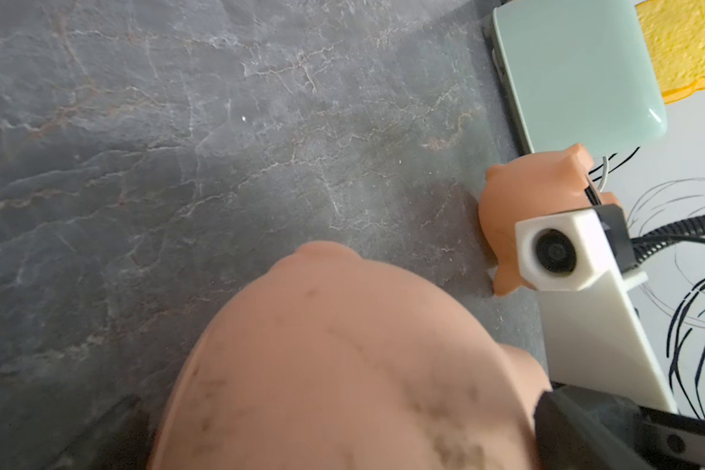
Would you need to slide right to line up with the peach-tan pig near (x=529, y=198)?
(a) No
(b) Yes
b
how far do I still have to push forward to be even with the peach-tan pig near (x=529, y=198)
(a) 10.7 cm
(b) 15.3 cm
(c) 21.9 cm
(d) 31.4 cm
c
